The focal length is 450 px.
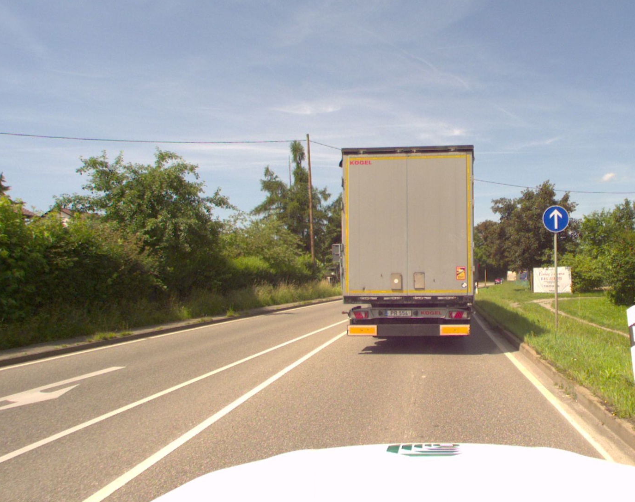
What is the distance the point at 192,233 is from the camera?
18098 millimetres

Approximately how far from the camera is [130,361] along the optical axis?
365 inches

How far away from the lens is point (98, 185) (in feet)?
60.3

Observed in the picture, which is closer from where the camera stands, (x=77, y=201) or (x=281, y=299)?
(x=77, y=201)

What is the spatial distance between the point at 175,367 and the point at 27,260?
540cm

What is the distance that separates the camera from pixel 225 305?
1964 cm

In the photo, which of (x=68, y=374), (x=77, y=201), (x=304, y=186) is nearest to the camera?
(x=68, y=374)

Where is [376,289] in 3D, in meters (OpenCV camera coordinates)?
(1.19, 0.75, 8.68)

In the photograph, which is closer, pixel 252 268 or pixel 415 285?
pixel 415 285

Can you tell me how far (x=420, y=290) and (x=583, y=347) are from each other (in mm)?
3085

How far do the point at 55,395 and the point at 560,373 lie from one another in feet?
22.5

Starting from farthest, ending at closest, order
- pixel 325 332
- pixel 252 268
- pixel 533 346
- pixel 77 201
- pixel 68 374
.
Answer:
1. pixel 252 268
2. pixel 77 201
3. pixel 325 332
4. pixel 68 374
5. pixel 533 346

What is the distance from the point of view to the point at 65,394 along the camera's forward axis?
6872 millimetres

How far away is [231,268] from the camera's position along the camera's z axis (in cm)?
2188

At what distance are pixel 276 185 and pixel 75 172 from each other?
24.9 m

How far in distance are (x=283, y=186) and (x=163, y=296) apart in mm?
27125

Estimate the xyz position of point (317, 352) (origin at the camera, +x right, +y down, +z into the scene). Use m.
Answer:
(0.07, 2.01, 9.04)

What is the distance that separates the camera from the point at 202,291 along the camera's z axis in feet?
64.1

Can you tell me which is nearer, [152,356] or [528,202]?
[152,356]

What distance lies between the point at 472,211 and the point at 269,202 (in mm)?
33488

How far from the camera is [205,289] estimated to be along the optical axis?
65.3ft

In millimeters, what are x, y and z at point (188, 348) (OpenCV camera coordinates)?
(-2637, 2109, 10461)

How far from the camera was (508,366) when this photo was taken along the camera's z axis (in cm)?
692
